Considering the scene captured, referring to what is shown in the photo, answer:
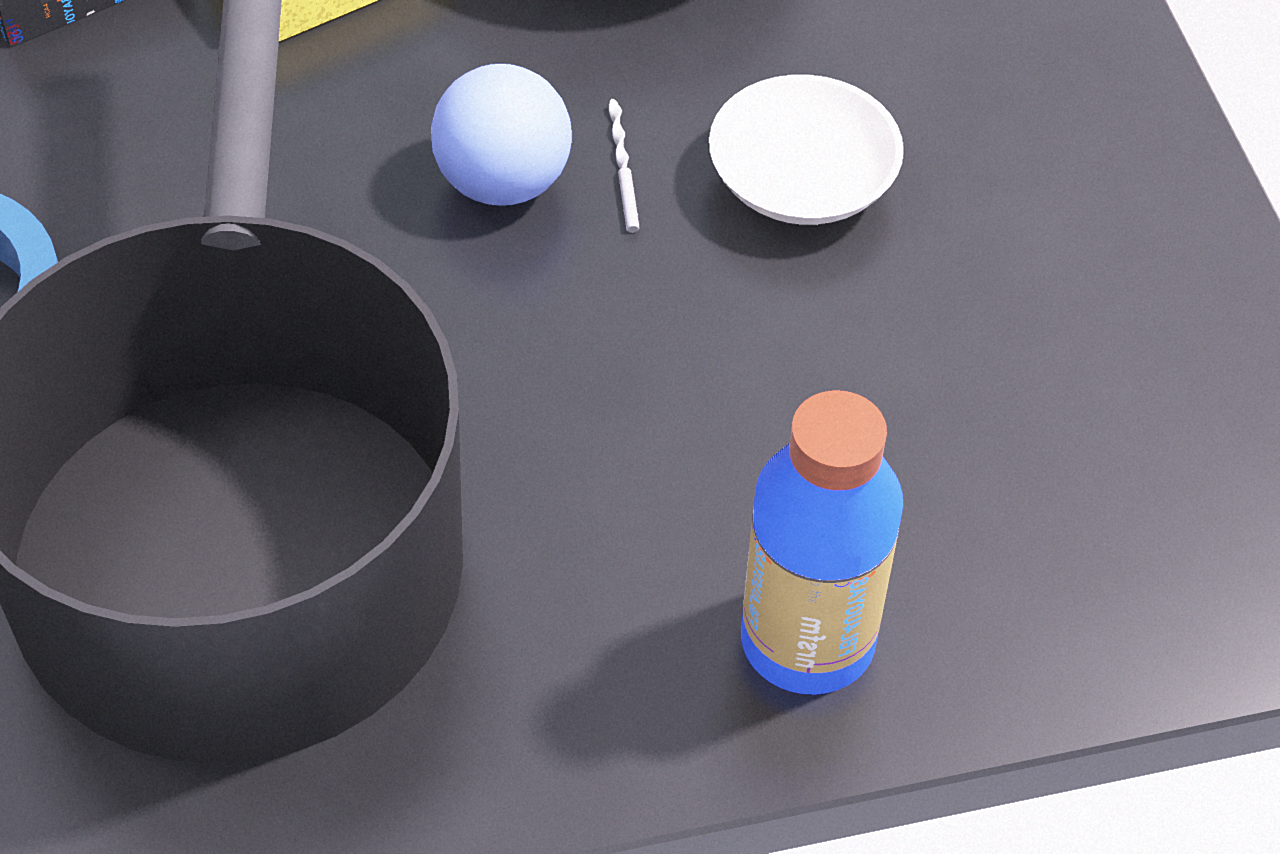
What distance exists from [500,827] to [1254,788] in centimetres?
119.1

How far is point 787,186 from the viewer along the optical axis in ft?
3.164

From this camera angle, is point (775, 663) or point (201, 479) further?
point (201, 479)

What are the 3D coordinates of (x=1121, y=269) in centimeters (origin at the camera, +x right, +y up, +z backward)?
(19.5, 6.4, -94.7)

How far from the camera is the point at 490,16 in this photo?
1.025 metres

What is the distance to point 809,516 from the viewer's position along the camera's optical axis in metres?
0.751

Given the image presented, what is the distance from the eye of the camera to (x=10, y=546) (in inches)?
33.12

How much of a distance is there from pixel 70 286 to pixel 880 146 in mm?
338

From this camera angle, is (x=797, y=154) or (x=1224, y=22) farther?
(x=1224, y=22)

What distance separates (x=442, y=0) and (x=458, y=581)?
12.12 inches

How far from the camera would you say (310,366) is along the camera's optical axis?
88.6 cm

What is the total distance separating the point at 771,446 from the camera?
35.08 inches

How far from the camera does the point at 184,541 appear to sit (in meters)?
0.856

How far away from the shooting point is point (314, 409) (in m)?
0.892

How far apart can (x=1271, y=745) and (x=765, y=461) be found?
0.695ft

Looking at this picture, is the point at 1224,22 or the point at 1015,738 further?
the point at 1224,22

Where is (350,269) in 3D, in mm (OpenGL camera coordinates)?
(-103, 56, -828)
